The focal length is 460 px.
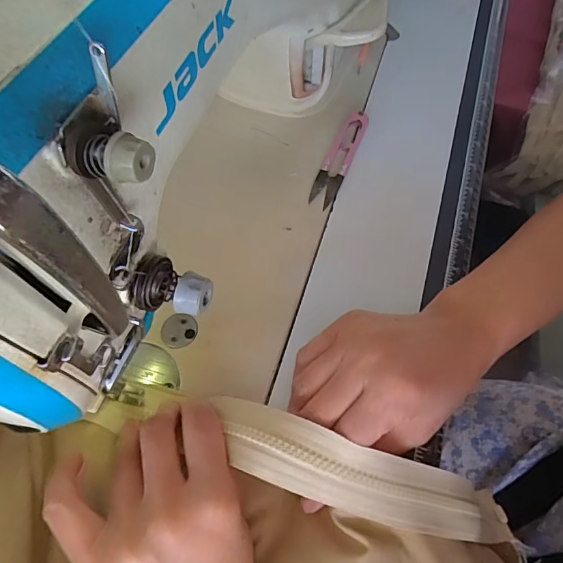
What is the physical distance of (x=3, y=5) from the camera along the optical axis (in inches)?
5.31

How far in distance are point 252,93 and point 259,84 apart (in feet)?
0.045

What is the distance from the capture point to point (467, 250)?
13.55 inches

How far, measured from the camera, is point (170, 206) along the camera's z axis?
1.144ft

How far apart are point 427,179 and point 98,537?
32.1cm

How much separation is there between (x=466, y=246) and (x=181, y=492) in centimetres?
25.7

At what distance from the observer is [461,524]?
10.34 inches

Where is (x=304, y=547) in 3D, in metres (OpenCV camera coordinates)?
(0.012, 0.132, 0.239)

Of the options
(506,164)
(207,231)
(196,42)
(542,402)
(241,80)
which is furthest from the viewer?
(506,164)

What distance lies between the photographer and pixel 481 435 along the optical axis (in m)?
0.420

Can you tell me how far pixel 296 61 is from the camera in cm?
33.7

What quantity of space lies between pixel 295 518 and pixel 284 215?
20.6 centimetres

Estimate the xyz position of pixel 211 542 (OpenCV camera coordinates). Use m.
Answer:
(-0.030, 0.114, 0.213)

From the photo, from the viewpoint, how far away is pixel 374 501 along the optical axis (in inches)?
9.19

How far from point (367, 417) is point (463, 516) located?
0.323 ft

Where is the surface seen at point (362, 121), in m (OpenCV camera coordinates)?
(0.071, -0.140, 0.387)

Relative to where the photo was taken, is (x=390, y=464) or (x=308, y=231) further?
(x=308, y=231)

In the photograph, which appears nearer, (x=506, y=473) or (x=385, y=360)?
(x=385, y=360)

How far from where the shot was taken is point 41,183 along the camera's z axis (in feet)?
0.452

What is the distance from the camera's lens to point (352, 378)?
0.776 ft

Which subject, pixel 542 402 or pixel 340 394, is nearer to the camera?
pixel 340 394

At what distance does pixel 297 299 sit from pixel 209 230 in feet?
0.283

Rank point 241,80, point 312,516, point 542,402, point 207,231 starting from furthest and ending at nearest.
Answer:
1. point 542,402
2. point 241,80
3. point 207,231
4. point 312,516
